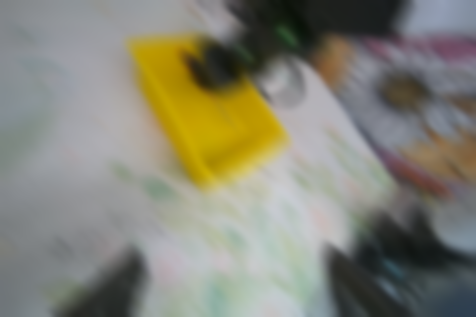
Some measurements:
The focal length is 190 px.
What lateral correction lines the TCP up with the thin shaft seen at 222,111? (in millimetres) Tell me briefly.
25 mm to the left to line up with the thin shaft seen at 222,111.

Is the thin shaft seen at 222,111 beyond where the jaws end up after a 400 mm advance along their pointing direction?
no

